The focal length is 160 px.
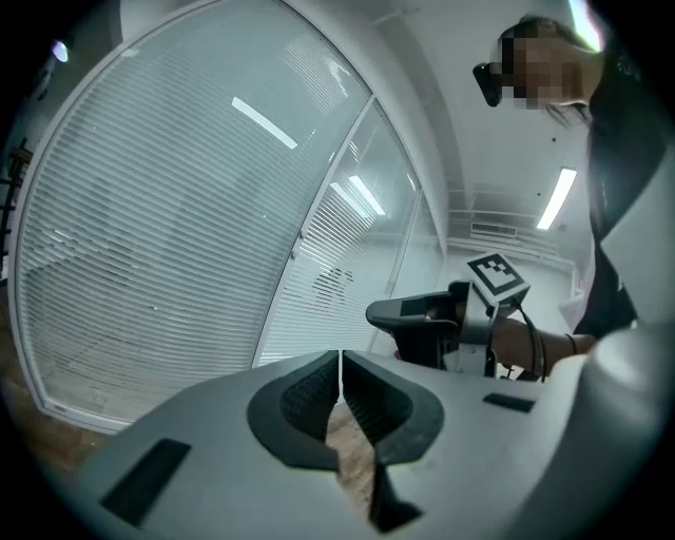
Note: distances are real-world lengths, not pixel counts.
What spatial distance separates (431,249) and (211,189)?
107.57 inches

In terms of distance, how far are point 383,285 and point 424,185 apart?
4.494ft

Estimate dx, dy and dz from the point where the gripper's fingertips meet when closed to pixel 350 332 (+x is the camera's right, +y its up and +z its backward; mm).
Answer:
(77, -419, -1038)

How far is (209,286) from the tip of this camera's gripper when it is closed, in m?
0.62

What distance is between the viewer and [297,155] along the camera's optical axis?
24.55 inches

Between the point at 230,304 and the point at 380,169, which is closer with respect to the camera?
the point at 230,304

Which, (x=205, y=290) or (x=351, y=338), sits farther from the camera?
(x=351, y=338)

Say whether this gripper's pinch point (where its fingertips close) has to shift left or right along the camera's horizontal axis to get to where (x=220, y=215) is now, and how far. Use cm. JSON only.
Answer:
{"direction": "left", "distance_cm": 43.2}

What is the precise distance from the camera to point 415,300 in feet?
0.55

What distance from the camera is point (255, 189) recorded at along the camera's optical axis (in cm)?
54.2

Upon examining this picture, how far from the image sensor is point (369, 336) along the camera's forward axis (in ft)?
4.51

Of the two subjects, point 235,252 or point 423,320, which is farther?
point 235,252

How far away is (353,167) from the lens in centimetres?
86.9

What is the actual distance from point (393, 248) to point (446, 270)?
9.055 feet

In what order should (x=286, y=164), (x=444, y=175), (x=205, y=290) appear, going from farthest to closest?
(x=444, y=175), (x=286, y=164), (x=205, y=290)

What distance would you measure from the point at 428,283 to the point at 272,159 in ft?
9.13

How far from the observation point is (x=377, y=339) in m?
1.48

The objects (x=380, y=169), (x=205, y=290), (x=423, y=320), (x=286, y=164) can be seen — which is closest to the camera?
(x=423, y=320)

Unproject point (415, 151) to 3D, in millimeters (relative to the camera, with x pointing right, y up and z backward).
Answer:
(808, 1274, -1374)

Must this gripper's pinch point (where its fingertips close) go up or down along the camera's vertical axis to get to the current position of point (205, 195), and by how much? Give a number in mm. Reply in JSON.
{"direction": "up", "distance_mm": 310}

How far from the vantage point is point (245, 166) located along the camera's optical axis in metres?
0.49

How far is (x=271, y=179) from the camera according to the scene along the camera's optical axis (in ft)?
1.88

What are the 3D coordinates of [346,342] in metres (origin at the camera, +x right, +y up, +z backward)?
(0.053, -0.542, -1.131)

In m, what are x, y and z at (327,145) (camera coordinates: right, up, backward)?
(-0.063, 0.663, -0.713)

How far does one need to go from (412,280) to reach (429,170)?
58.98 inches

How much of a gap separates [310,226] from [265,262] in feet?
0.90

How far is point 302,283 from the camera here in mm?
775
